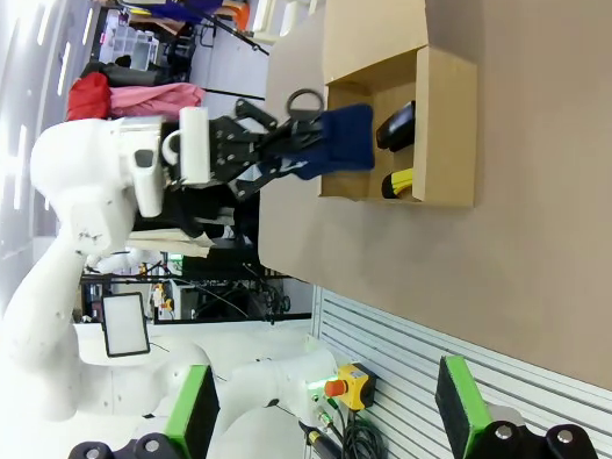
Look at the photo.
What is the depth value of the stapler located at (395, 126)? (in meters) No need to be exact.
0.55 m

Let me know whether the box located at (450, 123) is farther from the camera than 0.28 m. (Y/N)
Y

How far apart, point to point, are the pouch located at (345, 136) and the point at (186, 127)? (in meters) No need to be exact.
0.17 m

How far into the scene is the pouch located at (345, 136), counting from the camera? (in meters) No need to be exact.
0.46 m

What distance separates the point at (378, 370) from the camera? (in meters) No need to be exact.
0.85 m

